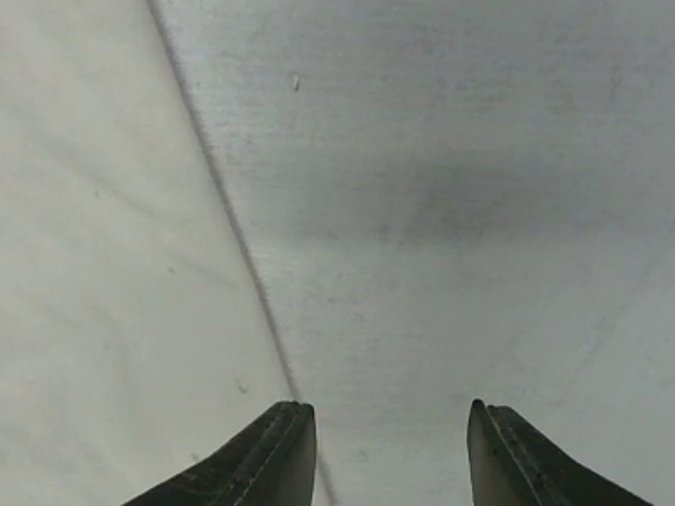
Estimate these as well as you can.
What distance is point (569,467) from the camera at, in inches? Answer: 3.8 inches.
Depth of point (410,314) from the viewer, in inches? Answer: 9.3 inches.
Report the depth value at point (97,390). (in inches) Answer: 9.5 inches.
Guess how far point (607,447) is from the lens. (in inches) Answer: 10.3 inches.
